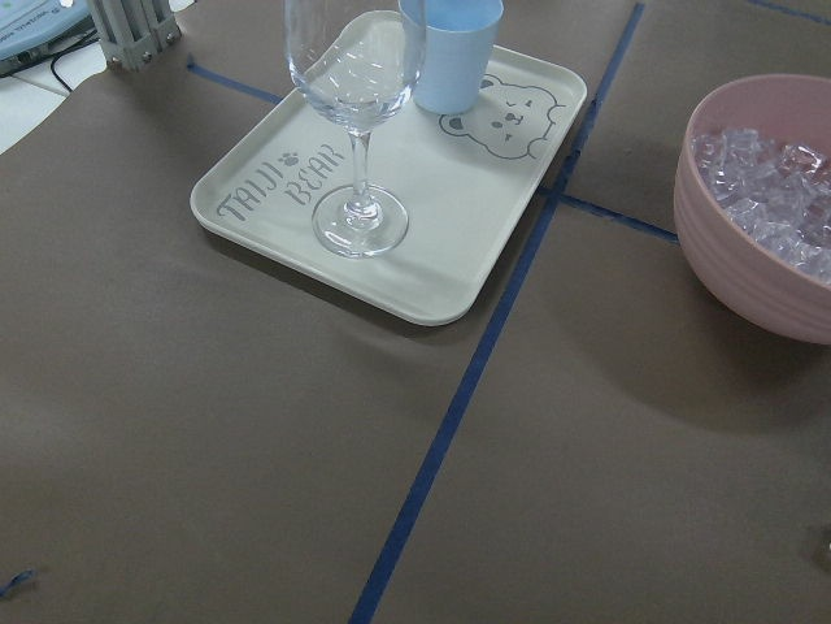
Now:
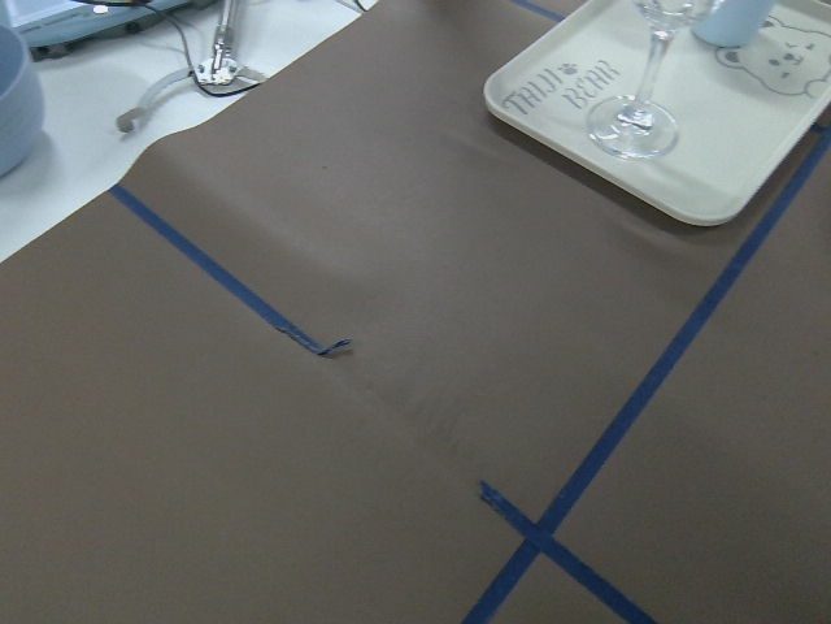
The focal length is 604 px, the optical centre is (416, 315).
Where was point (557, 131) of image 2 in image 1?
[280, 235]
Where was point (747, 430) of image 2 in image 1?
[505, 563]
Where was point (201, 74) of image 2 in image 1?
out of view
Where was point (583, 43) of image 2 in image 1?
[303, 127]
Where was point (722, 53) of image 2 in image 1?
[446, 121]
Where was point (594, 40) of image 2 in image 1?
[314, 122]
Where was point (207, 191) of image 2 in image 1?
out of view
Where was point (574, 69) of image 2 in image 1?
[295, 158]
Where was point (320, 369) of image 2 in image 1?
out of view
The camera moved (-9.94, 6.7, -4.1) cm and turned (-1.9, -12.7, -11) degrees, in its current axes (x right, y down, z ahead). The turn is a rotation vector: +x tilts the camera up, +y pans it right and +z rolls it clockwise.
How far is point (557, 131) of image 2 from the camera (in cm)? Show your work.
Same point in image 1: (280, 235)
Lens distortion: small
Without the rotation = (280, 235) rotated by (1.9, 12.7, 11) degrees = (434, 205)
Shift in x = 434 - 557 = -123 px
Pixels from centre = 434 - 416 = 18 px
Depth = (focal length * move right - pixels from centre * move ahead) / shift = (604 * (-9.94) - 18 * (-4.1)) / (-123) = (-6003.76 - (-73.8)) / (-123) = -5929.96 / (-123) = 48.2 cm
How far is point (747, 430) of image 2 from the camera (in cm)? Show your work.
Same point in image 1: (505, 563)
Lens distortion: small
Without the rotation = (505, 563) rotated by (1.9, 12.7, 11) degrees = (595, 578)
Shift in x = 595 - 747 = -152 px
Pixels from centre = 595 - 416 = 179 px
Depth = (focal length * move right - pixels from centre * move ahead) / shift = (604 * (-9.94) - 179 * (-4.1)) / (-152) = (-6003.76 - (-733.9)) / (-152) = -5269.86 / (-152) = 34.7 cm
